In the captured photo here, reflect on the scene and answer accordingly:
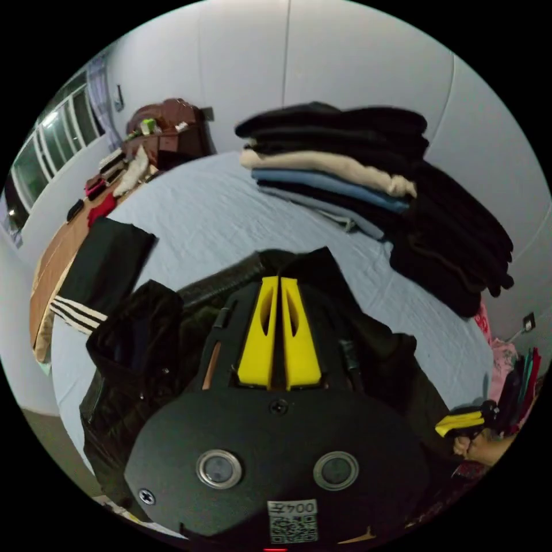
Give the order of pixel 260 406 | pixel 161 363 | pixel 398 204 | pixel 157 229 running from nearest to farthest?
pixel 260 406
pixel 161 363
pixel 398 204
pixel 157 229

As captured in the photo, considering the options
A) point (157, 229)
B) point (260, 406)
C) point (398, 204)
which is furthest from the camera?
point (157, 229)

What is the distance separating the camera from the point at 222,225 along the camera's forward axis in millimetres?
286

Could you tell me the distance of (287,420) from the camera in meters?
0.04

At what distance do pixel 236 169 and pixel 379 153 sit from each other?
365mm

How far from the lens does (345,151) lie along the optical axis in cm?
18.5

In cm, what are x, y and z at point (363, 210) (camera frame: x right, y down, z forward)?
(15.3, -12.7, 24.9)

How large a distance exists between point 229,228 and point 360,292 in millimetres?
252

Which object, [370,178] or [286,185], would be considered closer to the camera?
[370,178]

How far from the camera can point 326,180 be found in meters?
0.24

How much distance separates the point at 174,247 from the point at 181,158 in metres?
0.84

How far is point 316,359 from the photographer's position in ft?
0.22

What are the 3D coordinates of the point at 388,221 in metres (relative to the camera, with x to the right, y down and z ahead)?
(0.196, -0.106, 0.233)

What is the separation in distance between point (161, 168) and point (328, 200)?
1121mm

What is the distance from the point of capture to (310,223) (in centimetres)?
29.5

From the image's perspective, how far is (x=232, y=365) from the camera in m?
0.06

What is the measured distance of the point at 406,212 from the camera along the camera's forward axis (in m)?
0.19

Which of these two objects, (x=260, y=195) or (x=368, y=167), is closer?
(x=368, y=167)

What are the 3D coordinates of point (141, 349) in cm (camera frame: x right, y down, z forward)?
(-18.3, 9.2, 16.0)

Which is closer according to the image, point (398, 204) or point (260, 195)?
point (398, 204)

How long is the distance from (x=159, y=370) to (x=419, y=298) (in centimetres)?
43.4

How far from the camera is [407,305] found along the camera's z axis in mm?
229

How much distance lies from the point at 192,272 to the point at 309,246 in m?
0.20
